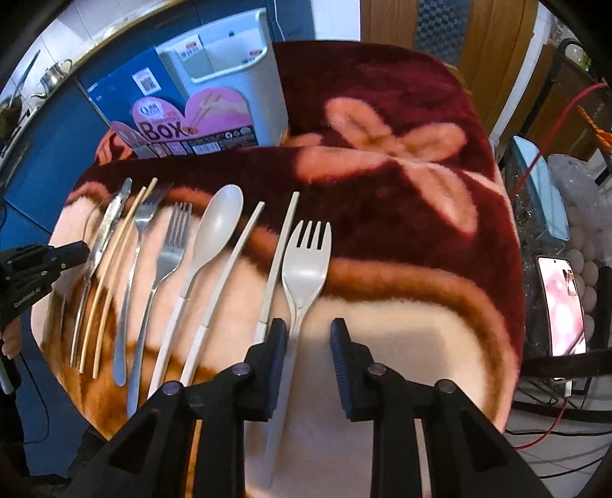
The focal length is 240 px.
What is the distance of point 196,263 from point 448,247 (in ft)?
0.525

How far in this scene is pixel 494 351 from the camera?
103 mm

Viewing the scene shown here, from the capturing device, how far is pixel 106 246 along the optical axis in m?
0.166

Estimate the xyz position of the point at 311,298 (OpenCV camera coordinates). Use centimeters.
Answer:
(0.3, 1.8, 12.6)

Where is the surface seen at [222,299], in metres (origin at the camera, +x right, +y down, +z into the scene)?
(-0.051, 0.020, 0.135)

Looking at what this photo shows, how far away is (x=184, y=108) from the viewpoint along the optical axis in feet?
0.430

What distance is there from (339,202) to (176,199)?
0.131 metres

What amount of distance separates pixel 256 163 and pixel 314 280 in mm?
106

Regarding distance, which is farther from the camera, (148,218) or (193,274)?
(148,218)

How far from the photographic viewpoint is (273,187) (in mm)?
158

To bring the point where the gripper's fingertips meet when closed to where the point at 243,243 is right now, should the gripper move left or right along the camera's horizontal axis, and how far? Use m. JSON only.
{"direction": "left", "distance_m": 0.040}

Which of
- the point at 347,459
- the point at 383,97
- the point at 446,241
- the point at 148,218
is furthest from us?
the point at 383,97

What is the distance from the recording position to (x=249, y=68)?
0.112 meters

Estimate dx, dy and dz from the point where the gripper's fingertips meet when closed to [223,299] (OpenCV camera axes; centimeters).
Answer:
(-5.2, -1.6, 0.6)

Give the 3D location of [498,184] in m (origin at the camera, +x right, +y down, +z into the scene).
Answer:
(0.179, -0.076, 0.154)

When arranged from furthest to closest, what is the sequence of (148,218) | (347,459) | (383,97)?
(383,97), (148,218), (347,459)

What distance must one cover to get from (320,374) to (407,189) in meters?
0.130

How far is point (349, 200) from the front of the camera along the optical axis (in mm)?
147

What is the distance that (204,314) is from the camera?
5.10 inches

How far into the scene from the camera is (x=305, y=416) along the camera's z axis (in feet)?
0.353

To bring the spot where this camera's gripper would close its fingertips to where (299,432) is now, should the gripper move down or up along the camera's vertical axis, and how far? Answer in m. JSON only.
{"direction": "down", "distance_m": 0.054}

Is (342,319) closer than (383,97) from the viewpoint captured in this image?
Yes

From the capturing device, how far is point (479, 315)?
0.112 metres

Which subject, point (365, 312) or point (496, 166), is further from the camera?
point (496, 166)

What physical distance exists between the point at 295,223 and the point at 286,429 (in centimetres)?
12.3

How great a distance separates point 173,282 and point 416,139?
23.4 centimetres

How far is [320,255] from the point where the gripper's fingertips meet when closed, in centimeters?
4.3
